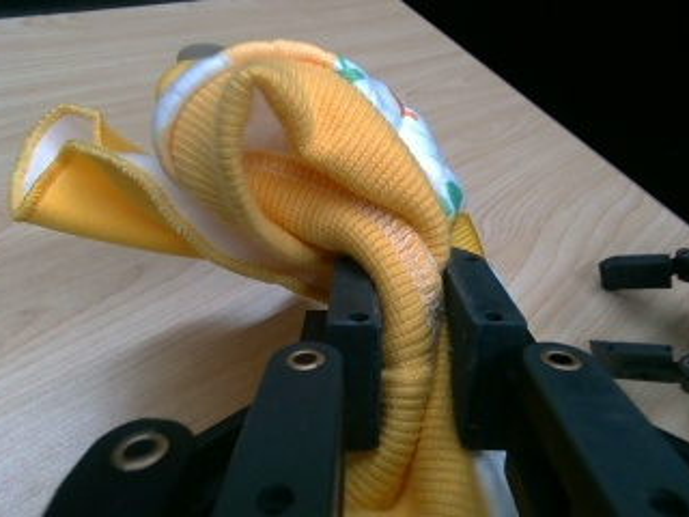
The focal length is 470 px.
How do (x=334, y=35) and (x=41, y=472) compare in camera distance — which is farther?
(x=334, y=35)

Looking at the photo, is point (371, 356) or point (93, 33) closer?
point (371, 356)

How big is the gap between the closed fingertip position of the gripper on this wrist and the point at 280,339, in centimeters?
12.9

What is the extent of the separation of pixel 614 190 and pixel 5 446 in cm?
42.4

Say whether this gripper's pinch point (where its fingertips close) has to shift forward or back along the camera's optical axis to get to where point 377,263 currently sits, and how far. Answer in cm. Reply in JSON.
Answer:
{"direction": "back", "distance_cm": 2.1}

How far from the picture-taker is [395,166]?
91 millimetres

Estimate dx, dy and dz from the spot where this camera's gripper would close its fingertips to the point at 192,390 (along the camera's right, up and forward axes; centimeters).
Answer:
(-8.0, -5.0, 9.3)

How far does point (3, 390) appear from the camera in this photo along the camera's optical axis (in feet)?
0.621

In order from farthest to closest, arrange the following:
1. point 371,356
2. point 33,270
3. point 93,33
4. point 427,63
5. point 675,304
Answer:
point 427,63 > point 93,33 > point 675,304 > point 33,270 > point 371,356

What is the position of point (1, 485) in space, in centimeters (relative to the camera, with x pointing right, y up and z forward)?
(-12.3, -8.2, 17.1)

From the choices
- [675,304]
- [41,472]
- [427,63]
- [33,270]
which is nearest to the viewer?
[41,472]

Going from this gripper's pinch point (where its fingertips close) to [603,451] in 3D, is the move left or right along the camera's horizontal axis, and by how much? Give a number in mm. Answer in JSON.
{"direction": "right", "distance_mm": 16}

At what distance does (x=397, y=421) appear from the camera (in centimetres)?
8.6

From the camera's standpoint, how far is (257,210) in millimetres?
96

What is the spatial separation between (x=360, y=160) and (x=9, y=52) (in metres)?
0.331

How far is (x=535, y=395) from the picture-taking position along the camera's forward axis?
0.065m

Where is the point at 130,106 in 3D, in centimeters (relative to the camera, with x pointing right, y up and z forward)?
(-13.7, 9.8, 30.4)

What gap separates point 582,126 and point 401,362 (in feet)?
2.729

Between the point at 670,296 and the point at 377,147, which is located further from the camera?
the point at 670,296

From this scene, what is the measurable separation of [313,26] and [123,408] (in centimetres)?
36.1

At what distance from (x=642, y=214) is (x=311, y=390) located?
1.297ft

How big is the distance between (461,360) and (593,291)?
26.1cm

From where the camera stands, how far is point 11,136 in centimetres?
26.7

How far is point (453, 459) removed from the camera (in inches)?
3.27

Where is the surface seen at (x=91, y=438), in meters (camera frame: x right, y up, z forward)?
(-0.099, -0.071, 0.186)

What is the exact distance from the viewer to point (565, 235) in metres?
0.329

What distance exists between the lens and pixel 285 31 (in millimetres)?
407
